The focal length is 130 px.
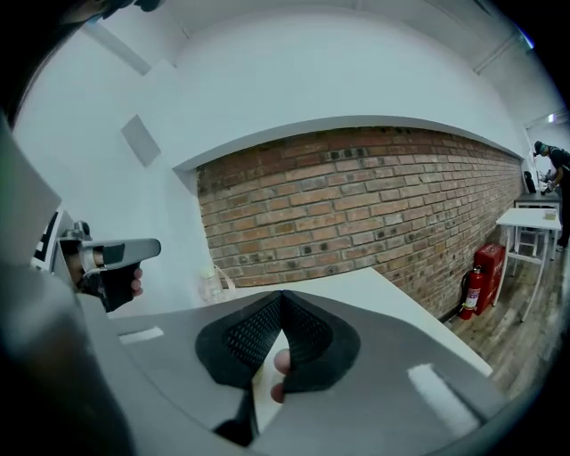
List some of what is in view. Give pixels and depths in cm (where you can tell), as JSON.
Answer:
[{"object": "brick wall", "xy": [356, 206], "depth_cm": 57.0}, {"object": "red fire extinguisher", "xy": [477, 272]}]

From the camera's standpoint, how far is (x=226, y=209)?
2.084 ft

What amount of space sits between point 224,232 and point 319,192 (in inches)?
19.45

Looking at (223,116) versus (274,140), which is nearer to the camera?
(223,116)

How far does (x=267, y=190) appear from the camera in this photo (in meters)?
0.608

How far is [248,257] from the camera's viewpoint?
0.640m

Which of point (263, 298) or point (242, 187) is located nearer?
point (263, 298)

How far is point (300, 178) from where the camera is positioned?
0.589 m

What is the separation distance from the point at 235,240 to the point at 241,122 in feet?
1.731

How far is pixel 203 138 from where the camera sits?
46.0 centimetres

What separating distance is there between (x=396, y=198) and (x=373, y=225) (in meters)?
0.192

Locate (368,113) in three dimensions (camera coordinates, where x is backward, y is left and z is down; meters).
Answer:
(-0.393, -0.339, -0.452)

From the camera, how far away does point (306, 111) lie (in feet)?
1.367

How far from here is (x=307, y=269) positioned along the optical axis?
2.015 feet

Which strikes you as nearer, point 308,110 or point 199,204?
point 308,110

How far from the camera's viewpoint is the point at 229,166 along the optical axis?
618 mm

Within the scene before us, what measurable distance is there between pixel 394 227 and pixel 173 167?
1102 millimetres

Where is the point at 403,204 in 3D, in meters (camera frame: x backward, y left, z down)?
(-0.540, -0.603, -0.108)
